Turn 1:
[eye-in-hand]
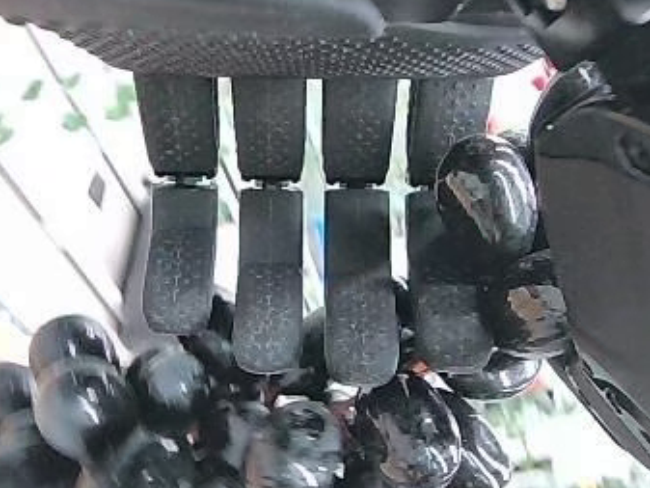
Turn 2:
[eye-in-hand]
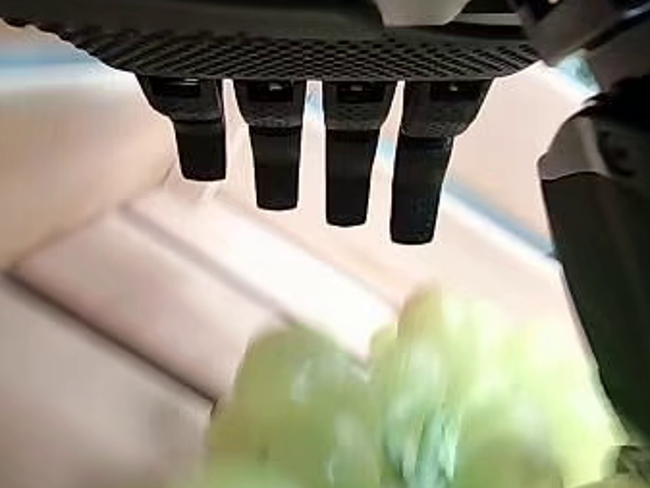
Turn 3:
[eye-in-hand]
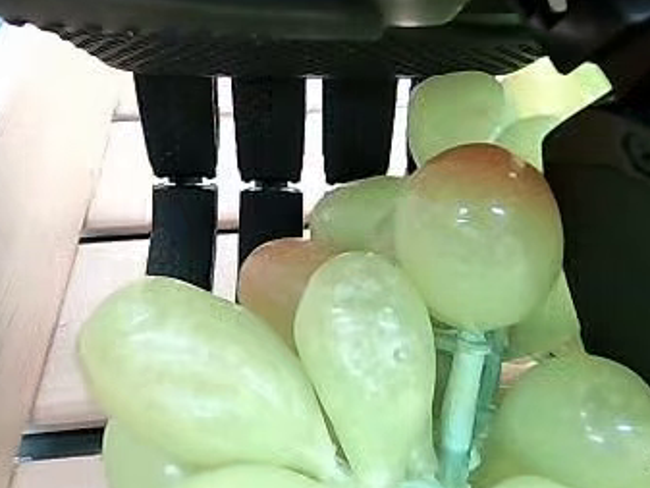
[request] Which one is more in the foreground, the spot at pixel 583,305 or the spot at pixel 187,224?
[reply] the spot at pixel 583,305
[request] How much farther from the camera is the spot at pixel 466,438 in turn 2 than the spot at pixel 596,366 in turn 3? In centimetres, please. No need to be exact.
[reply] 4 cm
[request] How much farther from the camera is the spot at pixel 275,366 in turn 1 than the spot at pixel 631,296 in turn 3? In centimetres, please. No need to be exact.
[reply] 5 cm
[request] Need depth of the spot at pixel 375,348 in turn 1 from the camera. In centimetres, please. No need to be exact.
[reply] 12 cm
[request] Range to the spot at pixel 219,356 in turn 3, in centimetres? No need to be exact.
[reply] 7 cm
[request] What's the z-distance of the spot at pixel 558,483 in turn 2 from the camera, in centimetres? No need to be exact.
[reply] 11 cm
